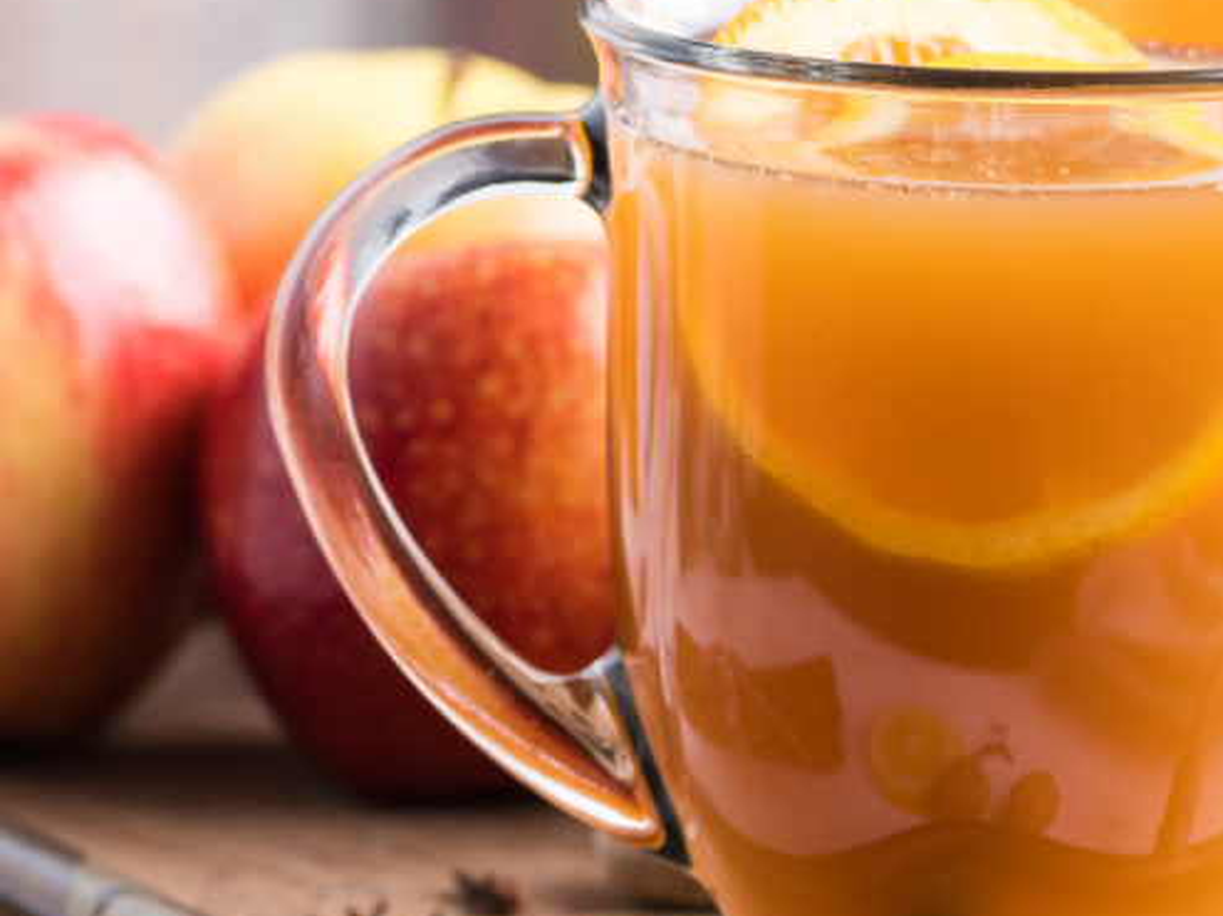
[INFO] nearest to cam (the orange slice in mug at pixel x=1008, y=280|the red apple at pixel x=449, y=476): the orange slice in mug
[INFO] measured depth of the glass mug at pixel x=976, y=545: 575 mm
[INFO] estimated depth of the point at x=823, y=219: 578 mm
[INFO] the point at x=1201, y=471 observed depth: 579 mm
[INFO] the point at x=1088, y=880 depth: 589 mm
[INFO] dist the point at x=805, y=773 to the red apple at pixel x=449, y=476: 117 mm
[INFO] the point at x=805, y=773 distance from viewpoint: 588 mm
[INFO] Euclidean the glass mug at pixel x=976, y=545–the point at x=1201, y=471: 23 mm
